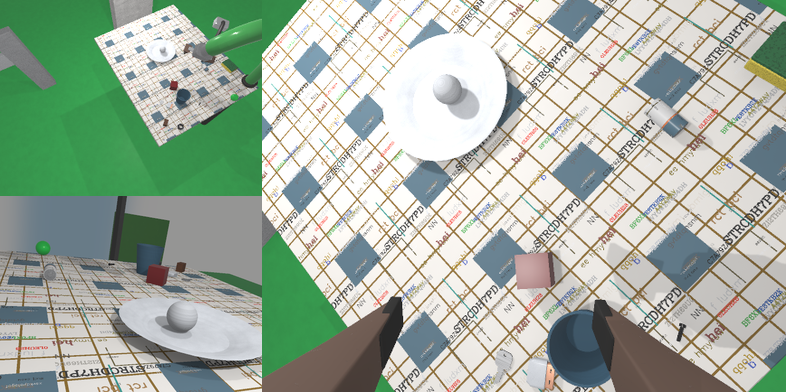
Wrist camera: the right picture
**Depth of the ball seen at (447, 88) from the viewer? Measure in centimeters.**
It's roughly 49.4 cm from the lens.

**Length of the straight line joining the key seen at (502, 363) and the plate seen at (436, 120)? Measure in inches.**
They're about 14.6 in apart.

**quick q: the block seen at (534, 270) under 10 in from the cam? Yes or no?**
No

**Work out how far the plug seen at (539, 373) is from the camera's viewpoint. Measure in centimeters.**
Looks like 43.8 cm.

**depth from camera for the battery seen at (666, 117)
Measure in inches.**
17.4 in from the camera.

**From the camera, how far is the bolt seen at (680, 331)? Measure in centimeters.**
Estimated at 41.9 cm.

